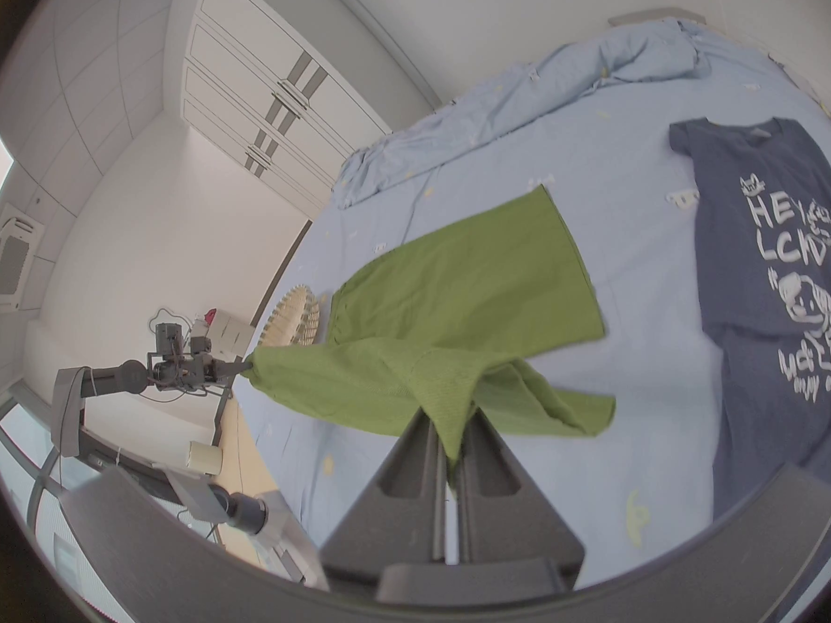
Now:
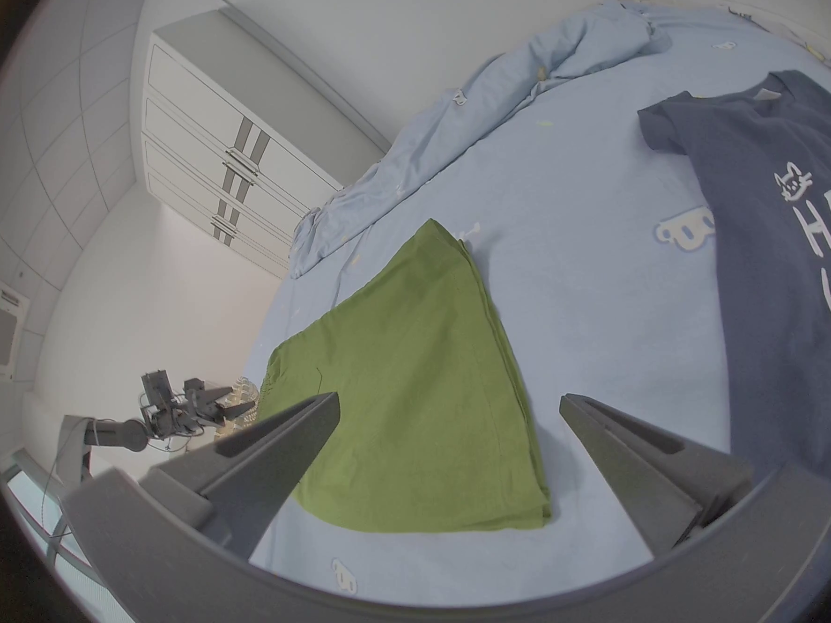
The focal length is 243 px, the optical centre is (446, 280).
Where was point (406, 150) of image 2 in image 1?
[480, 108]
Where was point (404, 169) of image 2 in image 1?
[479, 124]
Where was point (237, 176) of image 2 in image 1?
[284, 108]
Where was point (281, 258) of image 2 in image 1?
[312, 193]
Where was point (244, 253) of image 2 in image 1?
[273, 186]
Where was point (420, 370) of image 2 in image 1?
[513, 258]
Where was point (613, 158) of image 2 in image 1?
[648, 151]
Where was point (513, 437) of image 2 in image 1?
[581, 287]
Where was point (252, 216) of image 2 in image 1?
[291, 148]
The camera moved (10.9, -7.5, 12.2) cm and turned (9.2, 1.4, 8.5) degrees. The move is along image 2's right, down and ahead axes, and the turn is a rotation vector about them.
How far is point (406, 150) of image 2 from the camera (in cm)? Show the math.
In image 1: (480, 108)
Lens distortion: too large to triangulate
Estimated depth ≈ 53.0 cm
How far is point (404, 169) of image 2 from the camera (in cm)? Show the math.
In image 1: (479, 124)
Lens distortion: too large to triangulate
Estimated depth ≈ 50.4 cm
